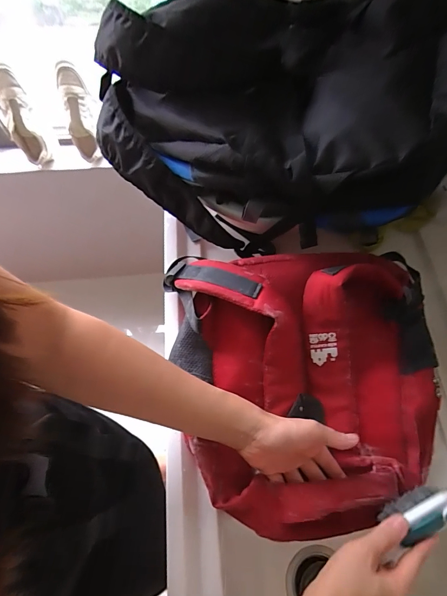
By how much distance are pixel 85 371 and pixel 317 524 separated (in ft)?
1.044

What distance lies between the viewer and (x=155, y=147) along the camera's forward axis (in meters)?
0.495

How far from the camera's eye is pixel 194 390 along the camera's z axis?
35.5 cm

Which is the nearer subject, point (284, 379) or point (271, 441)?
point (271, 441)

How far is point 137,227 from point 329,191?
3.496 feet

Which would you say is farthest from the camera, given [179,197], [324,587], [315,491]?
[179,197]

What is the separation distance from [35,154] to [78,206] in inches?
8.58

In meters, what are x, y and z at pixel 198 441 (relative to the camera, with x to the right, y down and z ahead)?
(-0.029, 0.175, 0.397)

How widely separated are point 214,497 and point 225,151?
15.69 inches

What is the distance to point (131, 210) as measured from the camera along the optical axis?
126.0cm

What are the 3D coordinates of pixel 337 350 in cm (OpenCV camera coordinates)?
(15.4, 7.1, 43.5)

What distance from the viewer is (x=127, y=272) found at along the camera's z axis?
1601 mm

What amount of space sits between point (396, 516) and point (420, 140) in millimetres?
399

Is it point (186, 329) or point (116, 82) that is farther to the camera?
point (116, 82)

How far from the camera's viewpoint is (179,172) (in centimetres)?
47.4

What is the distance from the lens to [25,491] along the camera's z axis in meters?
0.294

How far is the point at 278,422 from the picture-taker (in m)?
0.366

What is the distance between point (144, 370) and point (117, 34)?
401mm

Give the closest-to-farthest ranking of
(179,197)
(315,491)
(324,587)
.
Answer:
(324,587) < (315,491) < (179,197)

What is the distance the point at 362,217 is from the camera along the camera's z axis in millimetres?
410

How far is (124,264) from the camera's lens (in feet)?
5.000

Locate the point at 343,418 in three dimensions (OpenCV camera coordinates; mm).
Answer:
(160, 162, 424)

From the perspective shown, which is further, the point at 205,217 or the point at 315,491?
the point at 205,217
